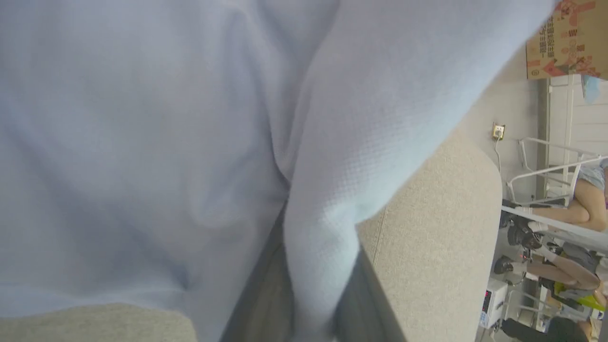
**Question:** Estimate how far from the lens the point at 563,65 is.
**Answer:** ~174.8 centimeters

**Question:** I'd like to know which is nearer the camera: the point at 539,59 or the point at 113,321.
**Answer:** the point at 113,321

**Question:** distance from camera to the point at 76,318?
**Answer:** ~12.0 centimeters

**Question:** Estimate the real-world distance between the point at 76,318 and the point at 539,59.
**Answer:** ~290.6 centimeters

